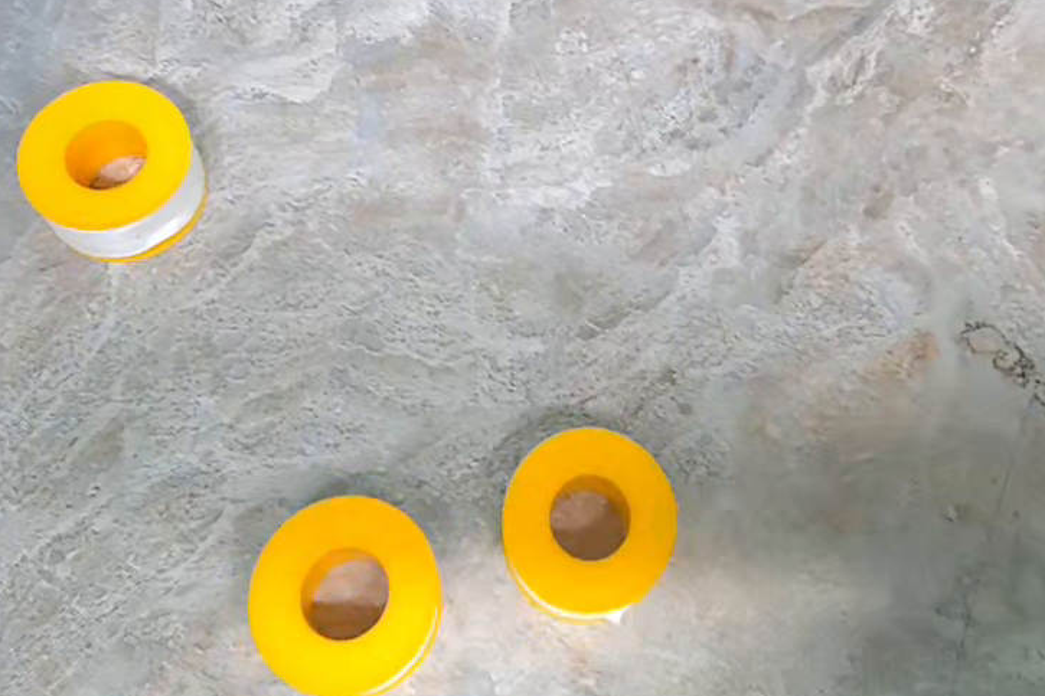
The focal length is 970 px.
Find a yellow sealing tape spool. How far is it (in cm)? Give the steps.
Pixel: (583, 562)
Endpoints: (502, 523), (676, 523)
Apparent span = 676 - 502 = 174 px
Actual span ≈ 5.9 cm
Depth = focal length * actual span / apparent span = 970 * 5.9 / 174 = 32.9 cm
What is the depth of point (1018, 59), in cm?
44.7
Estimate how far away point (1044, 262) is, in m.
0.408
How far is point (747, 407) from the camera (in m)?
0.373
